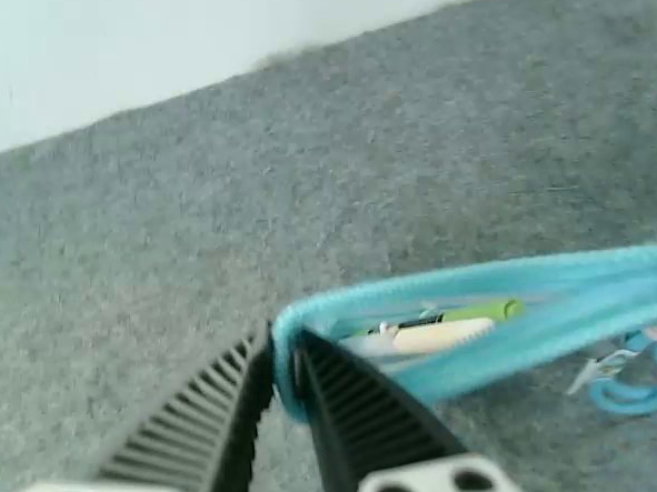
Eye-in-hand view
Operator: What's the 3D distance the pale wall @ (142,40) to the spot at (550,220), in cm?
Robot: 33.4 cm
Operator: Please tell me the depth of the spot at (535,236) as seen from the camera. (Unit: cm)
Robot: 32.7 cm
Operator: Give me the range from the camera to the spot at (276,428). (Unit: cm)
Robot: 29.6 cm
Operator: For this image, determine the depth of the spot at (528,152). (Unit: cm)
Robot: 36.0 cm
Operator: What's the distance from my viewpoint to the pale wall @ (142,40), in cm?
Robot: 40.0 cm
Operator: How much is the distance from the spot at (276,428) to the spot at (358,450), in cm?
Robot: 22.8 cm
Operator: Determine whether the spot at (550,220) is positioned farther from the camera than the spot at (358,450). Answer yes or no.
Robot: yes
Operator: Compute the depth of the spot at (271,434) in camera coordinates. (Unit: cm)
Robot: 29.4 cm
